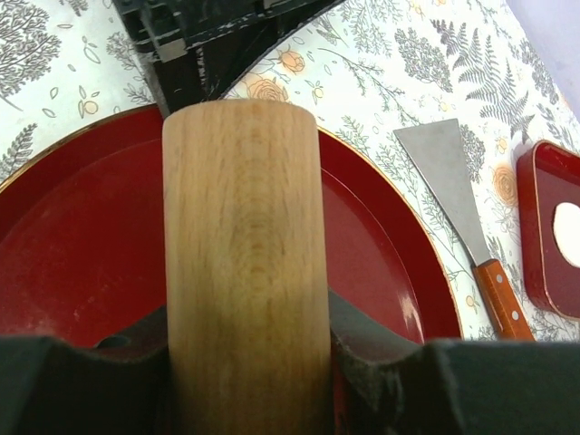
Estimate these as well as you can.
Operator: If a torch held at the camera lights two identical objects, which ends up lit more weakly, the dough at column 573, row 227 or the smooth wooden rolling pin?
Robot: the dough
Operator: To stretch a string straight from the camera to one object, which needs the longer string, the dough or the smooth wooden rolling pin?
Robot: the dough
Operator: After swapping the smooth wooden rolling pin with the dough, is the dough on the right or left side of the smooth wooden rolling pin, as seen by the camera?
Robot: left
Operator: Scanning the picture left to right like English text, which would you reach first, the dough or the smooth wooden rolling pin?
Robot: the smooth wooden rolling pin
